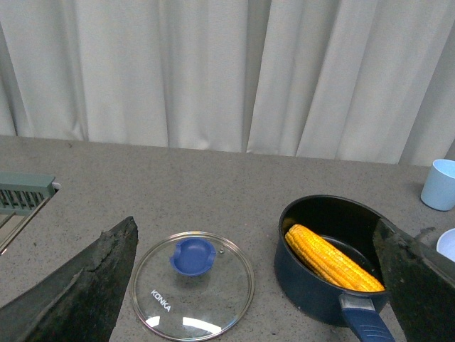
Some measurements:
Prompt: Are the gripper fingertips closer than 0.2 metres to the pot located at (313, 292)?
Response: nope

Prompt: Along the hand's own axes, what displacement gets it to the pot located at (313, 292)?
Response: right 0.093 metres, then down 0.222 metres, then forward 0.143 metres

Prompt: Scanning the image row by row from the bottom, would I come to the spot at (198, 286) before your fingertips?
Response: yep

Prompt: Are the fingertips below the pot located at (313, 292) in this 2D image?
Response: nope

